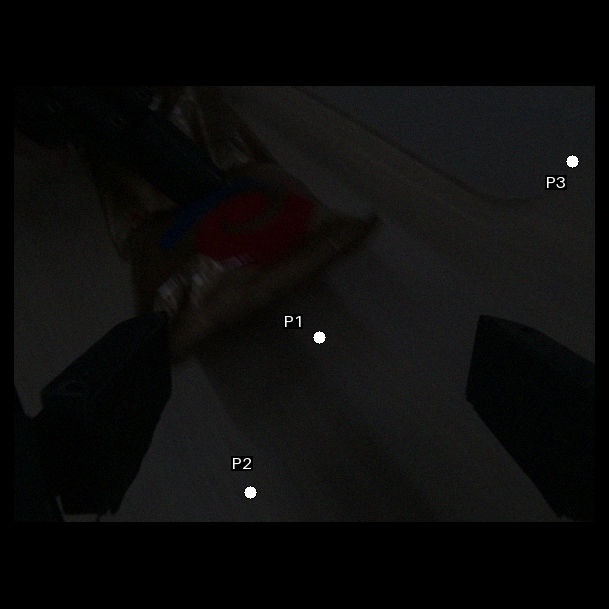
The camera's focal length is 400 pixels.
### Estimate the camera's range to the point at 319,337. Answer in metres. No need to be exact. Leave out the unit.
0.16

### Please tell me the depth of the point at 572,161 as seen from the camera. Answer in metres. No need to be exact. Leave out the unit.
0.16

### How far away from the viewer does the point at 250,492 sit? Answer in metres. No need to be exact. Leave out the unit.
0.14

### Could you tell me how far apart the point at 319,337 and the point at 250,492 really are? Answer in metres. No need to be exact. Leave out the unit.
0.06

